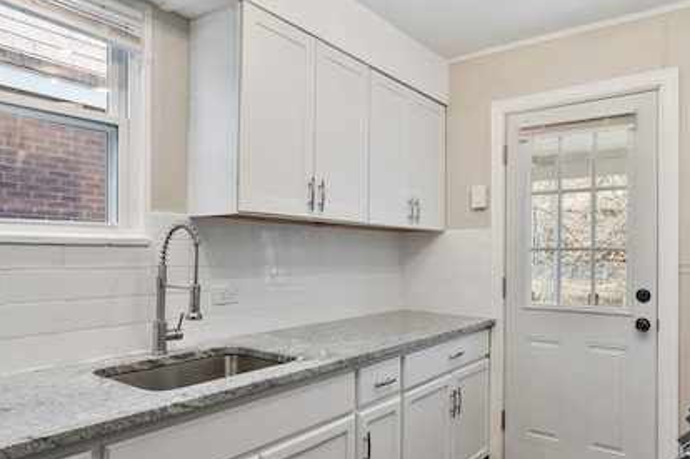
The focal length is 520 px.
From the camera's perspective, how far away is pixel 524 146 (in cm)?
293

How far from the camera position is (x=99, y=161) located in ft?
6.71

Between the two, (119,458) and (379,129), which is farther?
(379,129)

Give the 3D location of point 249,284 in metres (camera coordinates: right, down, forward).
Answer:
(-0.43, 0.25, 2.41)

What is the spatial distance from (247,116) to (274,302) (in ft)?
3.00

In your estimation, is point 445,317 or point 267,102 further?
point 445,317

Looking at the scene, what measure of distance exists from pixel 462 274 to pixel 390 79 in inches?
47.2

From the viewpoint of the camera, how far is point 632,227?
2.55 m

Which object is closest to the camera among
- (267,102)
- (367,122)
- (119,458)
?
(119,458)

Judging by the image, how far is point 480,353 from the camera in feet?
9.37

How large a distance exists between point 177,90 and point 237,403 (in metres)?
1.30

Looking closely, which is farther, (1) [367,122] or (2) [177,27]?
(1) [367,122]

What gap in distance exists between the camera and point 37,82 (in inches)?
75.1

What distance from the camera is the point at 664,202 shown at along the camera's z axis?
2456 mm

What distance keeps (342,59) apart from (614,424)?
7.41ft

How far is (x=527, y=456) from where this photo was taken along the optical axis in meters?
2.79

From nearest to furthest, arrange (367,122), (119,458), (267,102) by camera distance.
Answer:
1. (119,458)
2. (267,102)
3. (367,122)

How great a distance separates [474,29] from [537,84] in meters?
0.47

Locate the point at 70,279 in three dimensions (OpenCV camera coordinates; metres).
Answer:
(-0.91, 0.17, 1.82)

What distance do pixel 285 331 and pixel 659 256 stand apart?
1.86 meters

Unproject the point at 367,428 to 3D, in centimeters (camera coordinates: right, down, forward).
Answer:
(9, 77, 199)

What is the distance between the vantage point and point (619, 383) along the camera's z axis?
2528 mm

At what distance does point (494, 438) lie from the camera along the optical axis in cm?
291
